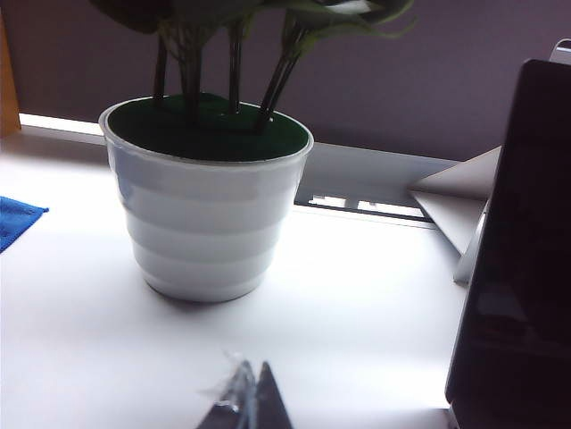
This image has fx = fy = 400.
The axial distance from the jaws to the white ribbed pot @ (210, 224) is 17.9 cm.
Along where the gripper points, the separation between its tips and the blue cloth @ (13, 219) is 27.6 cm.
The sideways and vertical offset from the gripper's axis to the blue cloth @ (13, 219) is 26.4 cm to the left and 11.5 cm down.
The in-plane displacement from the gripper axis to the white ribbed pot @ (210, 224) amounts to 5.0 cm to the left and 6.3 cm down.
